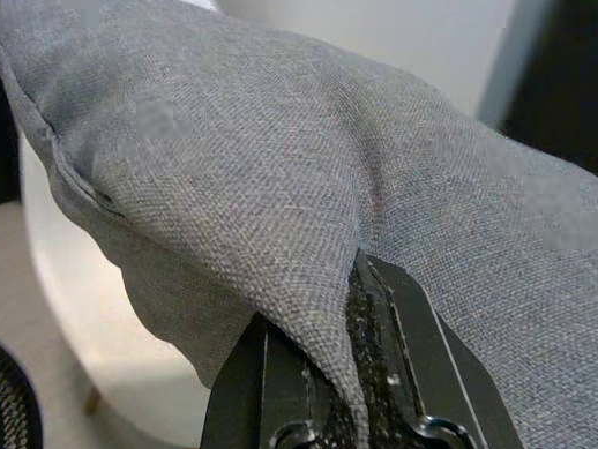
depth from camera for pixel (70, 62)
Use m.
Somewhere near 0.162m.
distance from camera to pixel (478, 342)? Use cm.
Pixel (478, 342) sits about 9.1cm away.
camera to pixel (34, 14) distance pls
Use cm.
Close to 19.6cm.
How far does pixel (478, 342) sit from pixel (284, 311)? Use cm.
About 4.5cm apart.
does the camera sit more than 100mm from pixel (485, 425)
No.
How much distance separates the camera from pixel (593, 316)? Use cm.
Roughly 9.5cm.
